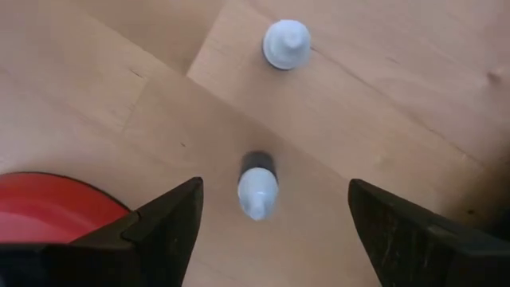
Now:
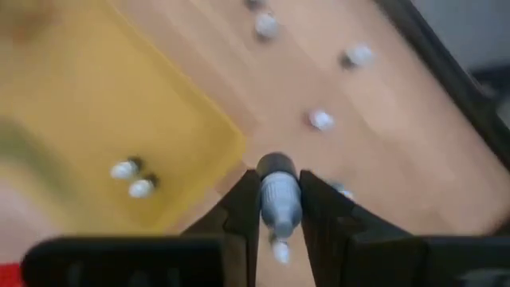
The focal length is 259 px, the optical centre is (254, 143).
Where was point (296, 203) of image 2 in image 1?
on the gripper
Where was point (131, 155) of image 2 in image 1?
out of view
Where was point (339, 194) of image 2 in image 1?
on the gripper
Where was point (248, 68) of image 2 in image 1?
out of view
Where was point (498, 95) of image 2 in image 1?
out of view
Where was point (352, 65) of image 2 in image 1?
out of view
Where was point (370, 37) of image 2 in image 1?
out of view
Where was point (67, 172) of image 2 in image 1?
out of view
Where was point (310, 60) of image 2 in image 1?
out of view
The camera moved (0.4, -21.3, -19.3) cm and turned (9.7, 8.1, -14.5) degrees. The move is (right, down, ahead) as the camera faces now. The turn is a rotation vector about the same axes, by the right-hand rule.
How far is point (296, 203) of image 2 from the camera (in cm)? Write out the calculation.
In image 1: it moves with the camera, so can't triangulate
Estimated depth ≈ 8.9 cm
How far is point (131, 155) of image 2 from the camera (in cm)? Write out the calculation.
In image 1: out of view, so can't triangulate
Estimated depth ≈ 29.7 cm
